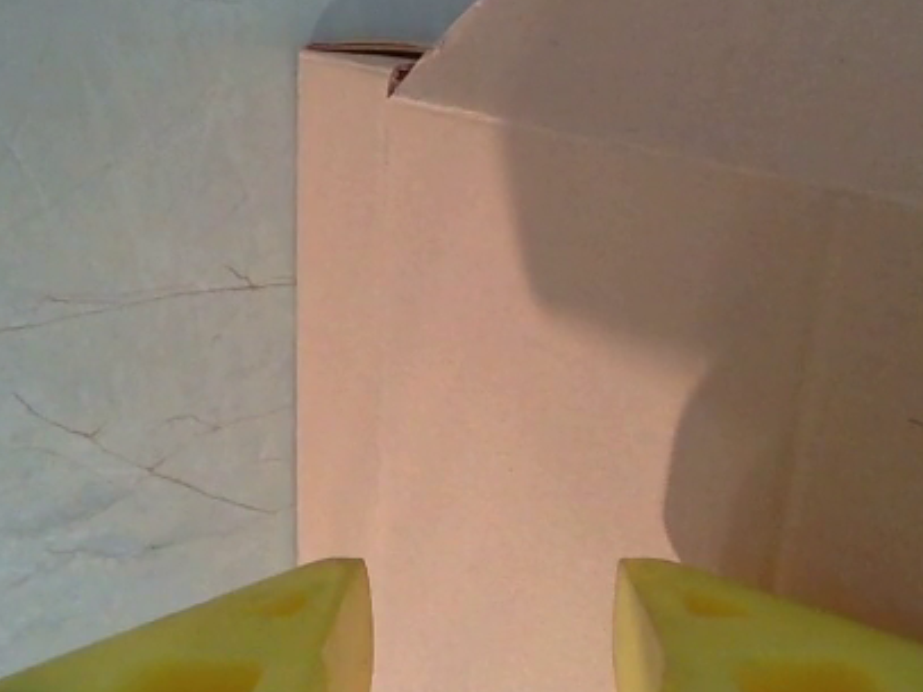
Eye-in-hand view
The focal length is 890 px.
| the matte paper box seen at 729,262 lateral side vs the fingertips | Right. |
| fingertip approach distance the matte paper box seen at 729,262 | 0.5 in. |
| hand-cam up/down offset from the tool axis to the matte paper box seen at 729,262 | 1.3 in up. |
